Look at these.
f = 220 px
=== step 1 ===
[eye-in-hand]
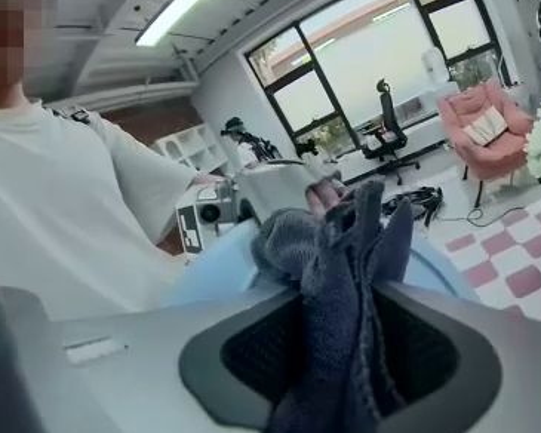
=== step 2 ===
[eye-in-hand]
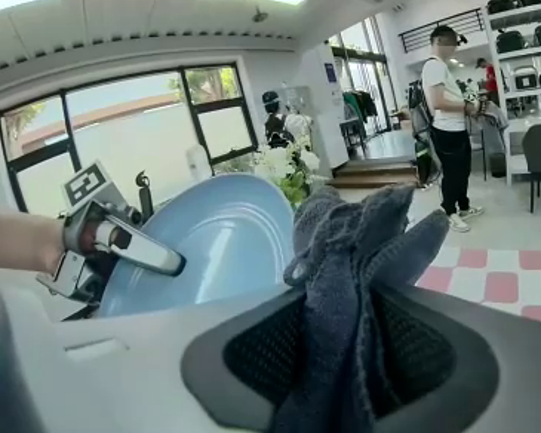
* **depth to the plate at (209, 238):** 0.241 m.
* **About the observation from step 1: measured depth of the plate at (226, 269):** 0.134 m.
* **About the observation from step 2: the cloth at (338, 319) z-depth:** 0.090 m.
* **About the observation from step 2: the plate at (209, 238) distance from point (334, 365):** 0.179 m.
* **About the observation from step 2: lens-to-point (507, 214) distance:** 1.211 m.
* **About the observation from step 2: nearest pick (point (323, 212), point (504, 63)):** Point (323, 212).
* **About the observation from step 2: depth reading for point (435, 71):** 1.059 m.
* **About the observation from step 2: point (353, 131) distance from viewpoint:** 4.459 m.
